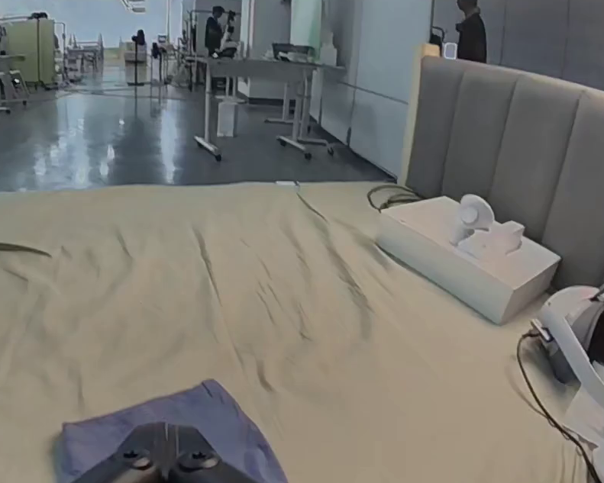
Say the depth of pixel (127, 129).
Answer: About 374.7 centimetres.
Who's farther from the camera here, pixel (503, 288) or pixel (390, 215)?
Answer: Pixel (390, 215).
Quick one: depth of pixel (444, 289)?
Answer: About 69.1 centimetres.
